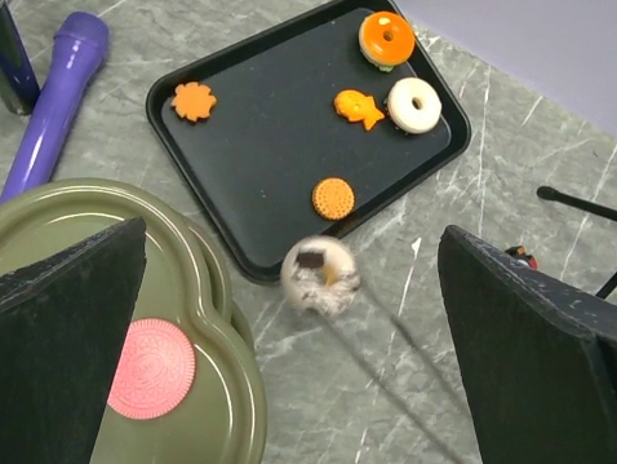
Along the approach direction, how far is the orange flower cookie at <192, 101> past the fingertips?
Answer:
about 31.4 cm
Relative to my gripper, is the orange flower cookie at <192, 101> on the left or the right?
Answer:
left
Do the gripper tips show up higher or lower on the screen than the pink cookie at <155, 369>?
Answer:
higher
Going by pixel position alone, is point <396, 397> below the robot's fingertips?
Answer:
yes
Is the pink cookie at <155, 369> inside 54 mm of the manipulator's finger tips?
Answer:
no
